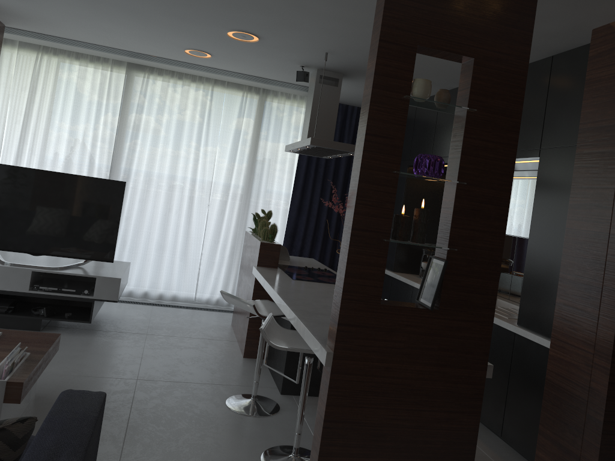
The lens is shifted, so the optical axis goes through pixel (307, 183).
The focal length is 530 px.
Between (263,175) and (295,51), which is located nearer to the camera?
(295,51)

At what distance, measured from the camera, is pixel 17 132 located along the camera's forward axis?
18.4ft

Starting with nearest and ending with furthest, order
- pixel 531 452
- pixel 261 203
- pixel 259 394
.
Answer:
pixel 531 452 → pixel 259 394 → pixel 261 203

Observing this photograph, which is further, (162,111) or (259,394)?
(162,111)

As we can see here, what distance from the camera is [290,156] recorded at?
20.5 feet

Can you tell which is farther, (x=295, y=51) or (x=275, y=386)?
(x=295, y=51)

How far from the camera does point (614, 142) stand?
2.71 meters

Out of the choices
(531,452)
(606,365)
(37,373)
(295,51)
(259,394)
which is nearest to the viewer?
(606,365)

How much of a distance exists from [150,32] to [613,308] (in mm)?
3830

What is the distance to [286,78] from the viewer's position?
5383 mm

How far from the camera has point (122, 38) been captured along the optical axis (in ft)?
15.5

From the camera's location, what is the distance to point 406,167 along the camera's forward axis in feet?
18.0

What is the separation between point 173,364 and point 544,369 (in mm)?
2561

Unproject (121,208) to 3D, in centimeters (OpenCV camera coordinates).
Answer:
(-160, 22, 455)

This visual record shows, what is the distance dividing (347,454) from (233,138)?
4.31m

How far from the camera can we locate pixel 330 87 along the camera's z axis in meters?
4.83

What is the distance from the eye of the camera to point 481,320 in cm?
236

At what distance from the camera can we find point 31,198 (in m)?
4.38

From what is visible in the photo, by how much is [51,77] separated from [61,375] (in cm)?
347

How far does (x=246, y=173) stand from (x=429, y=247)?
2.21 metres

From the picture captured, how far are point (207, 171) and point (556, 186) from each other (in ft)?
12.6

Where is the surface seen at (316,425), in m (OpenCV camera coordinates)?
(0.04, 1.04, 2.27)

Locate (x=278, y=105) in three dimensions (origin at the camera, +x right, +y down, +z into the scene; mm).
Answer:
(-333, -908, 6187)
